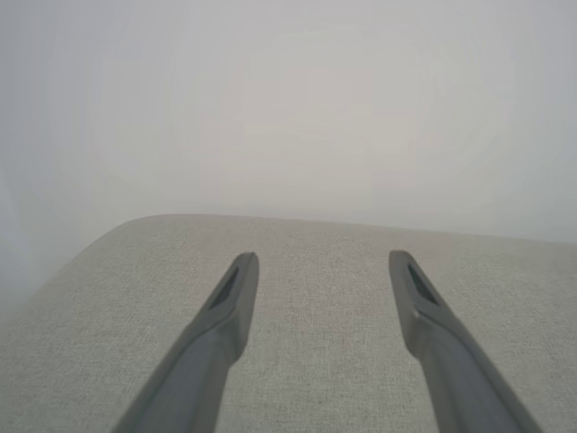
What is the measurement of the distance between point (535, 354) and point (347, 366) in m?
0.164

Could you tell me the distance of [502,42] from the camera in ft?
1.638

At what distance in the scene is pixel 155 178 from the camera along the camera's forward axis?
69.2 centimetres

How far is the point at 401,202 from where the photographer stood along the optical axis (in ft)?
2.157

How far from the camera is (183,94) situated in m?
0.606

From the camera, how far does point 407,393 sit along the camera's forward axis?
242mm

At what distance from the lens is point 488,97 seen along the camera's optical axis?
545mm

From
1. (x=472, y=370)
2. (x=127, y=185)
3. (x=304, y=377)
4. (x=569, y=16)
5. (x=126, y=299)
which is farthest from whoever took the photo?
(x=127, y=185)

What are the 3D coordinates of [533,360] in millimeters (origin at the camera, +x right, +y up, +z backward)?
(206, -123, -258)

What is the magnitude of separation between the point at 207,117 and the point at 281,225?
0.903 ft

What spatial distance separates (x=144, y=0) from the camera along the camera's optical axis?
1.765 ft

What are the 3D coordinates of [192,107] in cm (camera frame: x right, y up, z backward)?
(-17.2, 19.6, -61.6)

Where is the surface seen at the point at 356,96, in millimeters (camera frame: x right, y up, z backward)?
(119, 212, -572)

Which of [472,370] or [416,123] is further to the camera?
[416,123]

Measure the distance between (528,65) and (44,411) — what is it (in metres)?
0.748

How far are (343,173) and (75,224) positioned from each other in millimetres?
588

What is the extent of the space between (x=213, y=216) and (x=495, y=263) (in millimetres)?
402

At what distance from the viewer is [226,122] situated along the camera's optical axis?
0.623m

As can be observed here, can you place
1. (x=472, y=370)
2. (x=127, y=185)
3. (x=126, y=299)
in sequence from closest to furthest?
(x=472, y=370) → (x=126, y=299) → (x=127, y=185)

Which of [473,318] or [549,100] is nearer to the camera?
[473,318]

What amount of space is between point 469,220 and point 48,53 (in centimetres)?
84.4

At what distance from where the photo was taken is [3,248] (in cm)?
76.7

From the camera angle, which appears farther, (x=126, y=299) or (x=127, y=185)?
(x=127, y=185)
